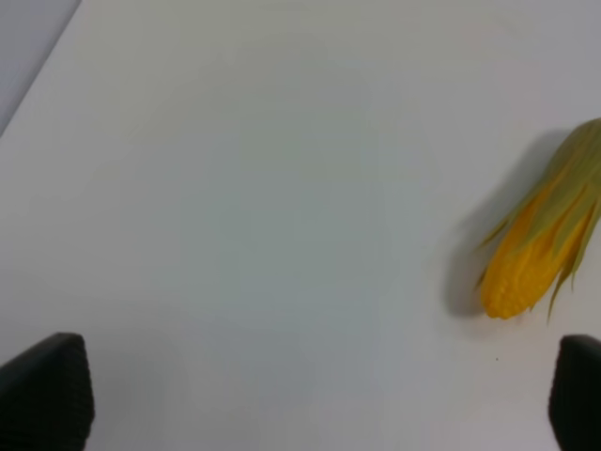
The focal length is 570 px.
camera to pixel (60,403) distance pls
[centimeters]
around 10.9 centimetres
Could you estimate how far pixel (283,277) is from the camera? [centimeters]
around 39.4 centimetres
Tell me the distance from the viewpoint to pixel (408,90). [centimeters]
around 47.5 centimetres
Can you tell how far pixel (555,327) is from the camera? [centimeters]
around 38.5 centimetres
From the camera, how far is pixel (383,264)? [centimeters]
around 40.2 centimetres
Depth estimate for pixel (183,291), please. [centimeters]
around 38.5 centimetres
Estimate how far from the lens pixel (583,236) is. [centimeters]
around 36.8 centimetres
